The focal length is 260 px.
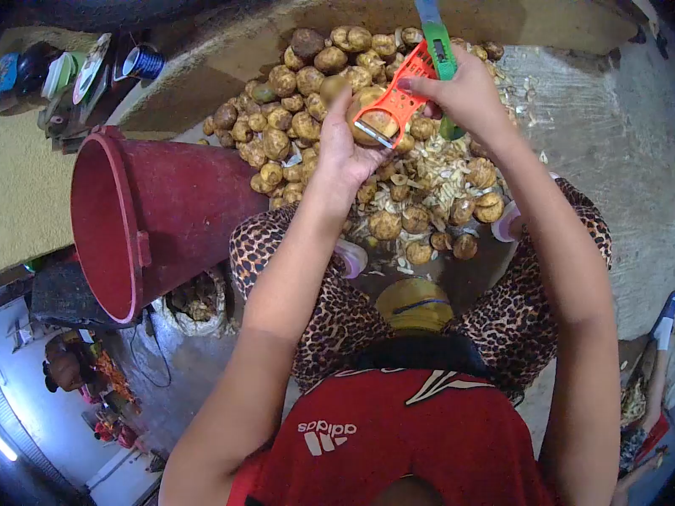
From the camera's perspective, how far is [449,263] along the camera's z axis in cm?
72.8

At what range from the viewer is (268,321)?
284mm

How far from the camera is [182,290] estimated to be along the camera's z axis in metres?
0.917

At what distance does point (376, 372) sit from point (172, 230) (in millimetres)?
448

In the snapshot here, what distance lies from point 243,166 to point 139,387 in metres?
2.127

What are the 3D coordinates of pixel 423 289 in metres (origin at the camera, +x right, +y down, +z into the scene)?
(0.239, 0.100, 0.691)

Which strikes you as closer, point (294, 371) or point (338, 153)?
point (338, 153)

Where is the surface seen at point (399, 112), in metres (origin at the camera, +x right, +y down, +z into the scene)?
(0.067, -0.152, 0.248)

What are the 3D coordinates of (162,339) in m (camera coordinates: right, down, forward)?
(-1.006, 0.503, 1.197)

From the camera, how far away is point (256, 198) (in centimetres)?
74.9

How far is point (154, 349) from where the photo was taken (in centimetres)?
126.4

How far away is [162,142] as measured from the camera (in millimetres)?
457

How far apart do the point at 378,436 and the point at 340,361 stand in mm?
205

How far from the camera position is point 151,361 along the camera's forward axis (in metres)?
1.319

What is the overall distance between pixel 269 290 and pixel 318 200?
4.54 inches

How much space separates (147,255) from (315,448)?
0.387 meters

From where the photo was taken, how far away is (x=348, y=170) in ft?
0.924

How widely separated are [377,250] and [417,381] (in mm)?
540

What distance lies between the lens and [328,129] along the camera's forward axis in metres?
0.268
